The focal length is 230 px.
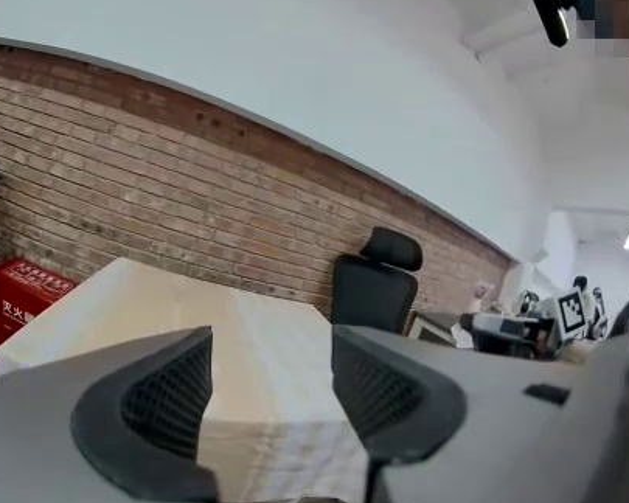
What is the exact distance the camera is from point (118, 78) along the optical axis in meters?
0.613

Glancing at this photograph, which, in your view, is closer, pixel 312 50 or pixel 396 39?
pixel 312 50

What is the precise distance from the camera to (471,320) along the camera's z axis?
337mm

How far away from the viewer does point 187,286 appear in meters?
0.741

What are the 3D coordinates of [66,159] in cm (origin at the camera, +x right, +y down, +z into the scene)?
(-101.9, -34.9, 60.0)

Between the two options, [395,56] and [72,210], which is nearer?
[72,210]

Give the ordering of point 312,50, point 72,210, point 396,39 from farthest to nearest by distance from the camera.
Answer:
point 396,39, point 312,50, point 72,210

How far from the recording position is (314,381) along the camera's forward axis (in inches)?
20.62

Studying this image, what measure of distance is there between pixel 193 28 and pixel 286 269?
115.8 cm

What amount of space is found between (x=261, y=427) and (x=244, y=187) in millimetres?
888

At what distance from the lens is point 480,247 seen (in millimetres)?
2019

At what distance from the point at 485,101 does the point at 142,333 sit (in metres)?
2.478

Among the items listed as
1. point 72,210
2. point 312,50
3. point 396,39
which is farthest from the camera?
point 396,39

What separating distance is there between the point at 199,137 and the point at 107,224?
1.794 ft

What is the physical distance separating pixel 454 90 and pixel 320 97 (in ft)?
3.606

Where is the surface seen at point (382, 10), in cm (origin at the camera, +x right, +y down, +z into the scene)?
(46.0, -135.1, 93.1)

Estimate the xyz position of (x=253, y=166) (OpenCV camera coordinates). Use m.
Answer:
(-0.267, -0.377, 0.977)

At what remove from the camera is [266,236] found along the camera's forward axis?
1079 mm

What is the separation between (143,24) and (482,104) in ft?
7.370

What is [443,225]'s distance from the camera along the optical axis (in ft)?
5.476

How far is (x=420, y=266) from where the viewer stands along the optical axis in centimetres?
126.6

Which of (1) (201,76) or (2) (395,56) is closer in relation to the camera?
(1) (201,76)

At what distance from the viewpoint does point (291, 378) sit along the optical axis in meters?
0.506
